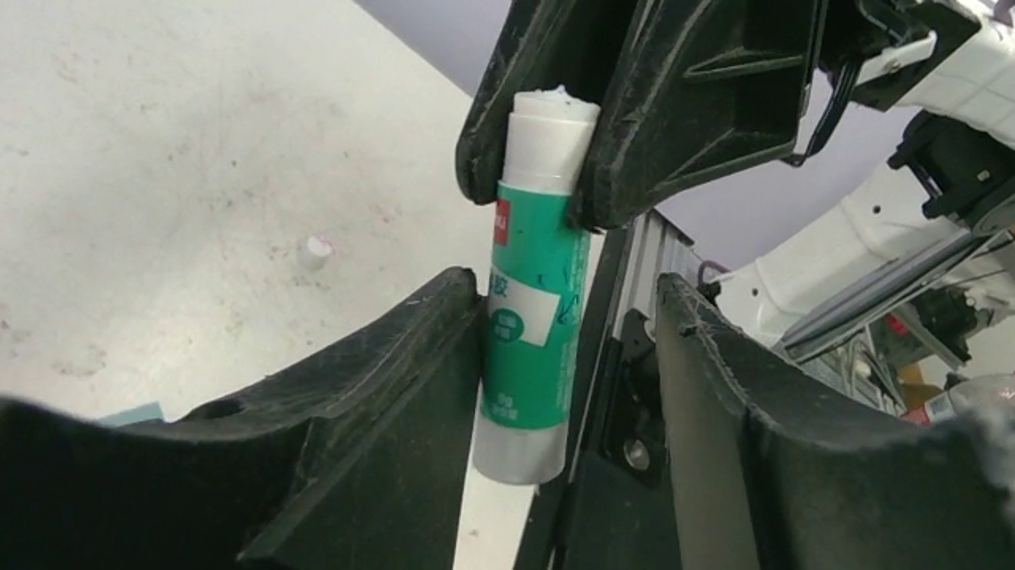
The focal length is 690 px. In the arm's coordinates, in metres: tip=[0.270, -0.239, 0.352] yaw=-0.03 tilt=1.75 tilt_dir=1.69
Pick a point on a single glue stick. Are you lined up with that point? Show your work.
Single glue stick: at (531, 326)
Going straight down, the gripper lands at: (565, 285)
Gap right in the picture ≈ -0.008 m
Gap up in the picture ≈ -0.019 m
Picture right, in the arm's axes = (cos(yaw), sin(yaw)) = (cos(-0.03), sin(-0.03)) = (1.000, -0.030)
Picture up, in the arm's axes = (-sin(yaw), cos(yaw)) = (0.030, 1.000)
Move = gap right × picture right + gap up × picture up = -0.008 × (1.000, -0.030) + (-0.019) × (0.030, 1.000) = (-0.009, -0.019) m
Target = tip + move = (0.270, -0.239) + (-0.009, -0.019) = (0.261, -0.258) m
Length of the move = √((-0.009)² + (-0.019)²) = 0.021 m
Lined up (within 0.02 m)? 0.021 ≥ 0.02, so no
